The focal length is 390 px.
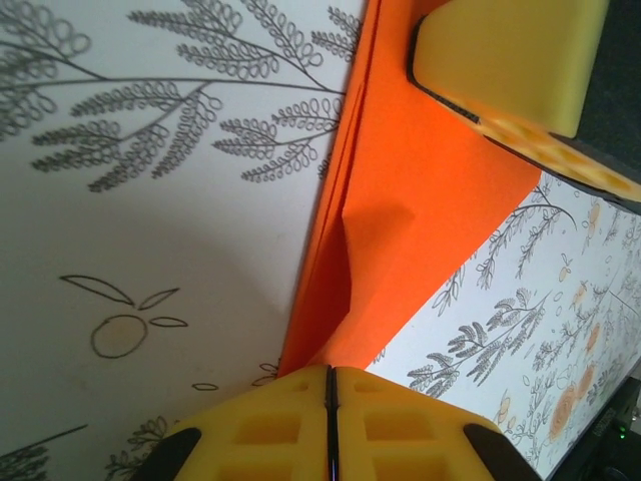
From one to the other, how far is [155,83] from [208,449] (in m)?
0.057

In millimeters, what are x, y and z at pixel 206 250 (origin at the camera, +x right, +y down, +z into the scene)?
(-22, 2, 73)

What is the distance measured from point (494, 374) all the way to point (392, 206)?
0.114 meters

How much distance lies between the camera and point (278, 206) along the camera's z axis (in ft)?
0.266

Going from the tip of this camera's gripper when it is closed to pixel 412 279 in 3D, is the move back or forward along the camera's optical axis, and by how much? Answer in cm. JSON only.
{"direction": "forward", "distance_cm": 2.2}

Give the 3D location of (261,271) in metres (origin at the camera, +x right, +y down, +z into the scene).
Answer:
(-0.013, 0.006, 0.082)

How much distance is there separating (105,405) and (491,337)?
0.470ft

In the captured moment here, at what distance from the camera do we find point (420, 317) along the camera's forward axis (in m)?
0.124

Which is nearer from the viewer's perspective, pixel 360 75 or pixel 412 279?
pixel 360 75

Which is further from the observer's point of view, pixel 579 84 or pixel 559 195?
pixel 559 195

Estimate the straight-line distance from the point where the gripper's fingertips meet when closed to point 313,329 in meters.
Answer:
0.014

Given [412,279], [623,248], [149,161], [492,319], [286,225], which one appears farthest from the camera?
[623,248]

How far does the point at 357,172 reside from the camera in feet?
0.296

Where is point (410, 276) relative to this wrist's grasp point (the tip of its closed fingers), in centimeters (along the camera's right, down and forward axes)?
(2.3, -2.4, 2.0)

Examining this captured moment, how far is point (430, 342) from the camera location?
131mm

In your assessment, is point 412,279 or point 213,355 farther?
point 412,279

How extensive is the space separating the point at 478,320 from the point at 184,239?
0.396 feet

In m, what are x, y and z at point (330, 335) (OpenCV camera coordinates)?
(0.002, 0.024, 0.098)

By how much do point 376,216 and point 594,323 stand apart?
0.245 m

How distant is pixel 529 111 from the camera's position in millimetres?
75

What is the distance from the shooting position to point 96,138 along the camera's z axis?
0.189 feet

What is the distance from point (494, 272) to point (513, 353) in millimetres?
56

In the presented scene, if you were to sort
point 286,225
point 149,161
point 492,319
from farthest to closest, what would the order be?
1. point 492,319
2. point 286,225
3. point 149,161

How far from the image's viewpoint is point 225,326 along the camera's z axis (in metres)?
0.079

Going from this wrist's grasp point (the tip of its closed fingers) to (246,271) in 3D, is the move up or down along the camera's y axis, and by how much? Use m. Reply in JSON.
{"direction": "up", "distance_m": 0.028}

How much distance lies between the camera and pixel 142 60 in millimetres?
59

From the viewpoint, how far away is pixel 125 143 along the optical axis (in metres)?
0.060
